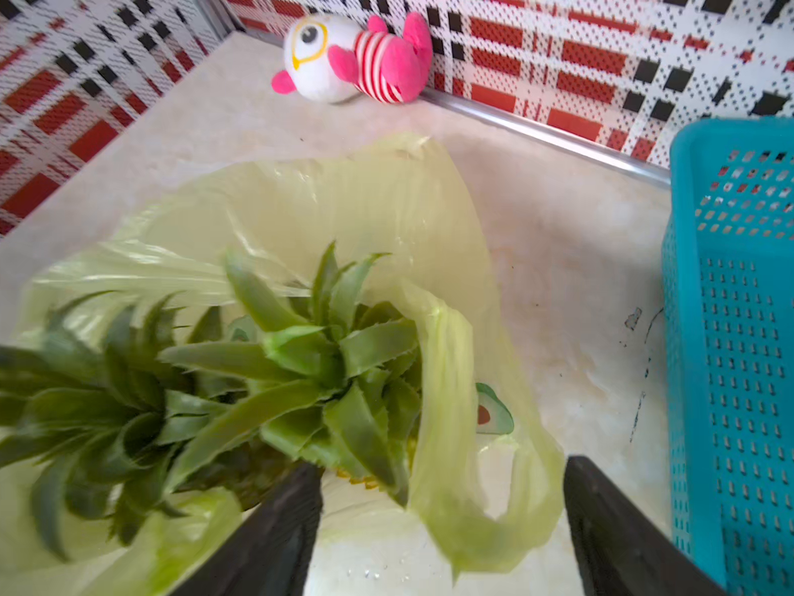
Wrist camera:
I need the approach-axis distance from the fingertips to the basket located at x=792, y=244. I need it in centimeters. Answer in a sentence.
It's 23.9 cm.
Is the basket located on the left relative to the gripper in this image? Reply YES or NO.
NO
